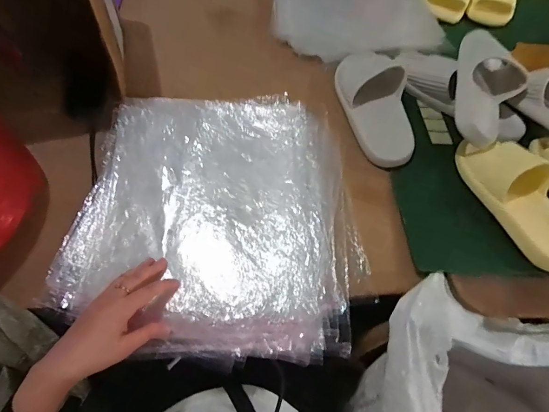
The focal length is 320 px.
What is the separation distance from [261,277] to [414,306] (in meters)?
0.204

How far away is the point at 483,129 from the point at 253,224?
39.7 centimetres

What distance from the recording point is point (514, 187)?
532 millimetres

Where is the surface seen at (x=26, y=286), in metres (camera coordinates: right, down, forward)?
(-0.385, 0.124, 0.459)

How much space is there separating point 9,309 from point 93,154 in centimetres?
27.5

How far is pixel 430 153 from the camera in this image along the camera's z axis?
1.977ft

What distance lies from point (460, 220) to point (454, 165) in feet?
0.318

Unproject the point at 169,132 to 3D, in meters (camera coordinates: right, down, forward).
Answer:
(-0.183, -0.126, 0.536)

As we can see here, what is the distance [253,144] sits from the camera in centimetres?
55.3

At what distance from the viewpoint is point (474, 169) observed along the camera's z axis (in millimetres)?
563

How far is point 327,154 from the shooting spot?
0.579 m

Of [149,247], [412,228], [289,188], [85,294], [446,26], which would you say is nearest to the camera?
[85,294]

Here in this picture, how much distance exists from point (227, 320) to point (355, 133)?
410 millimetres

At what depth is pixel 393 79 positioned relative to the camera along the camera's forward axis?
2.006 ft

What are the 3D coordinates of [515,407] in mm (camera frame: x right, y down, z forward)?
(462, 389, 664)

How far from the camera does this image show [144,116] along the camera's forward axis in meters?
0.525

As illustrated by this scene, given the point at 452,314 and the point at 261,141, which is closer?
the point at 452,314

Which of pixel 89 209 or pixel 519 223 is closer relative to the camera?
pixel 89 209

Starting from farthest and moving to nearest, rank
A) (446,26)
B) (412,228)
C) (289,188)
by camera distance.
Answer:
(446,26)
(412,228)
(289,188)

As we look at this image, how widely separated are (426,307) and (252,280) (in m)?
0.230

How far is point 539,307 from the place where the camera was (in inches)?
19.57

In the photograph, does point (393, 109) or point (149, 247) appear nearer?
point (149, 247)

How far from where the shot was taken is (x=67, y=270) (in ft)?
1.393
